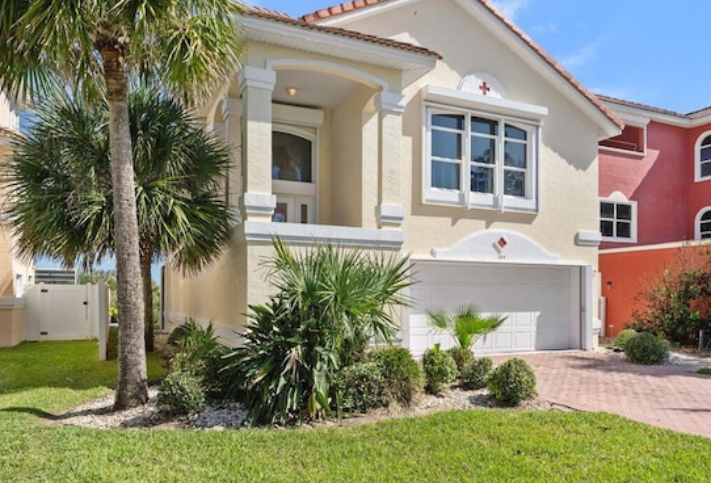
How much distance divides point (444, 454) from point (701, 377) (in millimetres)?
8325

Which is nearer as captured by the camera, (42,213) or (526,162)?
(42,213)

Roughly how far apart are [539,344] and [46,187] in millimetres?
12842

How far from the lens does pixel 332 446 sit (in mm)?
6164

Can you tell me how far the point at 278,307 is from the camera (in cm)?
815

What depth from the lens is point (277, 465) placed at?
5578 millimetres

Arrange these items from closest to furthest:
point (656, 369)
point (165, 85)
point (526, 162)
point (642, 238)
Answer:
point (165, 85)
point (656, 369)
point (526, 162)
point (642, 238)

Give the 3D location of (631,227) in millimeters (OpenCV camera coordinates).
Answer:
(11069, -552, 20637)

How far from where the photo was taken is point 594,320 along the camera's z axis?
15.3 meters

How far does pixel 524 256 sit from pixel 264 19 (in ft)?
28.9

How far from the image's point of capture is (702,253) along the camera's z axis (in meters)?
15.6

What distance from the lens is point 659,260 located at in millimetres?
17024

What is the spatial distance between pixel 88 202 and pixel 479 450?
28.5ft

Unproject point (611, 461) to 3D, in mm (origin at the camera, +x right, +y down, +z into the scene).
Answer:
(2799, 2397, 5567)

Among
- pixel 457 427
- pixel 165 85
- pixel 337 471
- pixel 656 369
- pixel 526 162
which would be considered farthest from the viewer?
pixel 526 162

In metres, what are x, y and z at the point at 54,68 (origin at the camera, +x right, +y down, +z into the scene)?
(-4.67, -2.68, 8.51)

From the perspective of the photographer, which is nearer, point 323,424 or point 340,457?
point 340,457

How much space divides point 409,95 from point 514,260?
519 centimetres

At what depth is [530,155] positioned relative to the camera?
14665 mm

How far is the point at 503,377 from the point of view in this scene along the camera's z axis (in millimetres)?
8358

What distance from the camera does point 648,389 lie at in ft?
32.2

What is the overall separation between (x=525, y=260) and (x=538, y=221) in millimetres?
1242

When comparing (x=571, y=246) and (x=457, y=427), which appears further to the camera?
(x=571, y=246)
